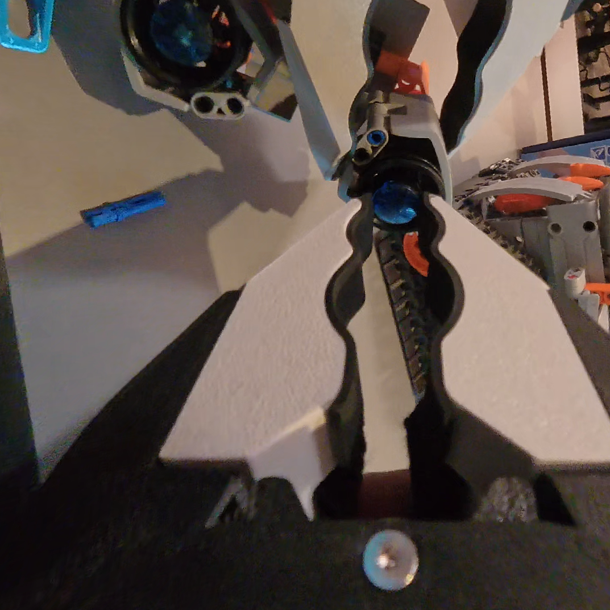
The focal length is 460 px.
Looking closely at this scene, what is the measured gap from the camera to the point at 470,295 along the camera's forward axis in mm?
88

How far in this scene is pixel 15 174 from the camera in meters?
0.142

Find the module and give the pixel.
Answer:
(408, 120)

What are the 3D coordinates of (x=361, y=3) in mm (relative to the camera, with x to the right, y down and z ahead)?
(14, -72, 99)

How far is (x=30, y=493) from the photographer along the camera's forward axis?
0.141 meters

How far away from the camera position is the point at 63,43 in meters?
0.145

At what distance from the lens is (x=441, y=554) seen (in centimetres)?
5.2

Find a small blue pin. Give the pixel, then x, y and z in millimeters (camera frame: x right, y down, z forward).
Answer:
[123, 207], at (-54, -33, 156)

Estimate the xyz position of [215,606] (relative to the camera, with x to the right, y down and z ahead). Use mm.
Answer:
(-7, 29, 53)

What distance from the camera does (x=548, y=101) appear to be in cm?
45.2

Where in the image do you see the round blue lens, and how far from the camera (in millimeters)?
(393, 200), 142 millimeters

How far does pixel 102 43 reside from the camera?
0.498 ft

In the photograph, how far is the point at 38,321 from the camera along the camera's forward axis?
0.488ft
